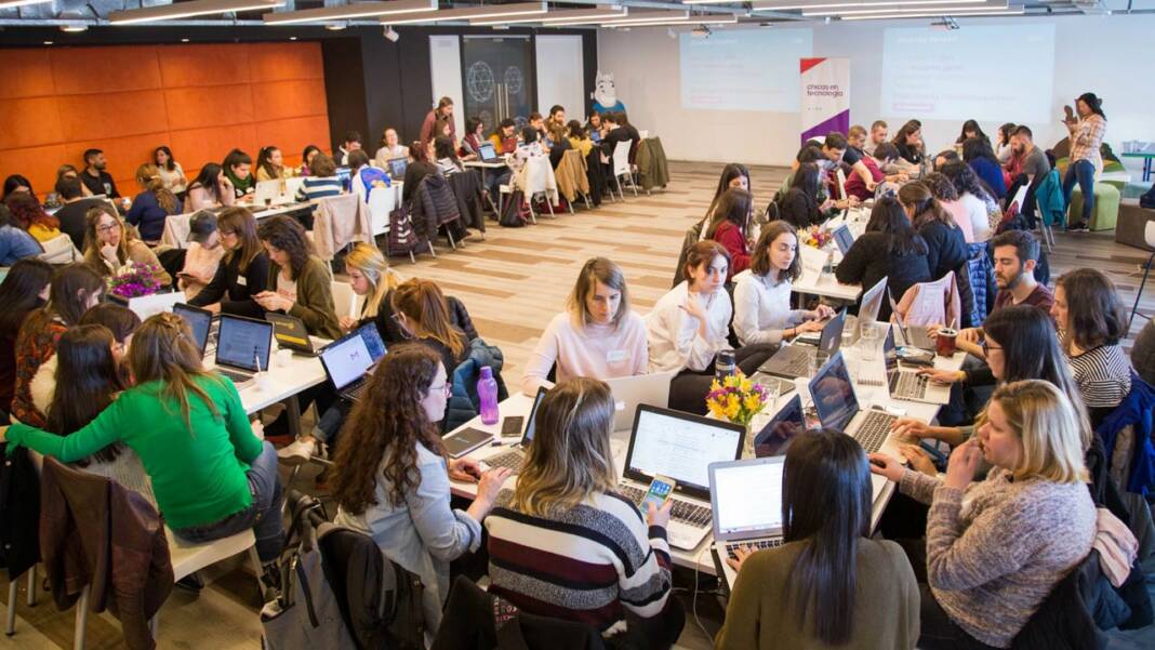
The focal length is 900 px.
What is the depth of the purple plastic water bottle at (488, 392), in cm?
373.0
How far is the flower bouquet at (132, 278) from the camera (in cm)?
516.4
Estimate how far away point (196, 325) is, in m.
4.58
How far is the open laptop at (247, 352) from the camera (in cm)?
443.0
